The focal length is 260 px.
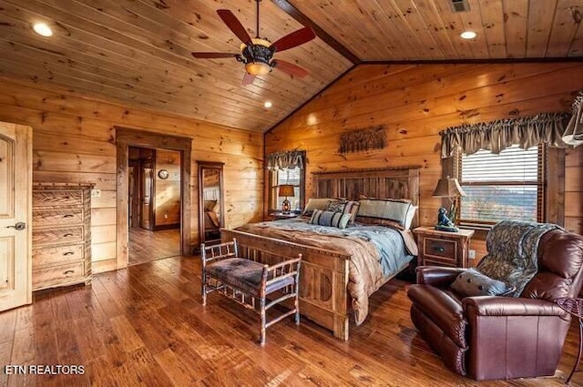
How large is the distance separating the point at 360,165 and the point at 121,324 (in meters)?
4.02

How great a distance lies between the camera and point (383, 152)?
4.43 metres

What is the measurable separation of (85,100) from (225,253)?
10.4 feet

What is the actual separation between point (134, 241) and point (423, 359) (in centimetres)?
654

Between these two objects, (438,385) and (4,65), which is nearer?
(438,385)

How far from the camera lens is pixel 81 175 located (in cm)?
395

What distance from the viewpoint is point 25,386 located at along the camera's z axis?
5.73ft

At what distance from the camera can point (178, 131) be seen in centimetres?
502

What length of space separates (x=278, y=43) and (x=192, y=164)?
3476mm

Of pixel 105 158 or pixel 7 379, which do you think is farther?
pixel 105 158

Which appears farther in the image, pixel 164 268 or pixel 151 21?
pixel 164 268

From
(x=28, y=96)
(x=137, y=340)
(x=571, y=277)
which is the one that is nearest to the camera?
(x=571, y=277)

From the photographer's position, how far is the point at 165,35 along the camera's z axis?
3227 millimetres

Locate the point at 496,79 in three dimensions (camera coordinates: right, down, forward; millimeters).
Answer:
(2657, -1473, 3387)

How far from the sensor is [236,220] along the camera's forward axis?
6035 millimetres

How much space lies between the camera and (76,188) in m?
3.45

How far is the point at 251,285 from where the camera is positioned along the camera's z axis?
234cm

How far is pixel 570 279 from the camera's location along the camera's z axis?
176 centimetres

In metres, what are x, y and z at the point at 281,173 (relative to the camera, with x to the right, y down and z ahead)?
(-0.23, -0.49, 6.34)

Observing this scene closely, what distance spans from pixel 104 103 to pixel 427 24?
4.63 meters

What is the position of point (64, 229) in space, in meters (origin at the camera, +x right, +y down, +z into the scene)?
(-2.94, 0.47, 3.38)

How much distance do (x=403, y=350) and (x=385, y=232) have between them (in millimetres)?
1450

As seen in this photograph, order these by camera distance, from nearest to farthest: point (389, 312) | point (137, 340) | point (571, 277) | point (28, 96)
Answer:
point (571, 277) < point (137, 340) < point (389, 312) < point (28, 96)
